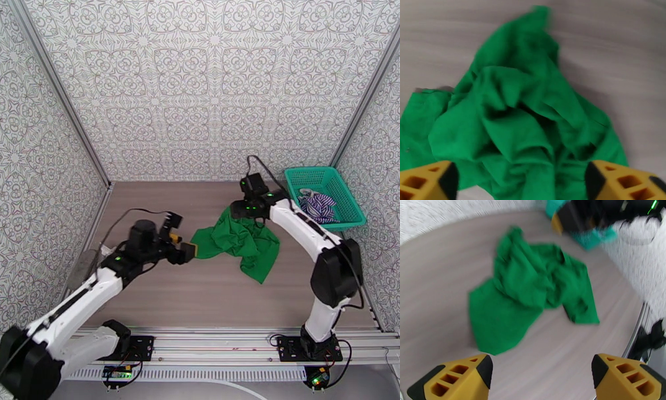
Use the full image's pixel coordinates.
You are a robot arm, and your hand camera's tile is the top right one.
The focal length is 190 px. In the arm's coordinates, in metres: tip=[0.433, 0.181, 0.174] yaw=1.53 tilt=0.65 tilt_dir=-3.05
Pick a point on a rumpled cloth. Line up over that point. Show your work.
Rumpled cloth: pixel (517, 121)
Going straight down, the gripper lands at: (538, 140)
Offset right in the image ≈ -0.024 m
Offset up in the image ≈ 0.022 m
Image right, in the arm's axes = (cos(yaw), sin(yaw)) = (cos(1.53), sin(1.53)) = (0.041, 0.999)
Image up, in the arm's axes = (-sin(yaw), cos(yaw)) = (-0.999, 0.041)
Move = offset right · image right + offset up · image up = -0.024 · (0.041, 0.999) + 0.022 · (-0.999, 0.041) = (-0.023, -0.023) m
New position = tip + move = (0.433, 0.181) + (-0.023, -0.023) = (0.410, 0.158) m
Distance to move = √((-0.023)² + (-0.023)²) = 0.033 m
Lined up before the move (within 0.02 m)? 0.033 ≥ 0.02, so no
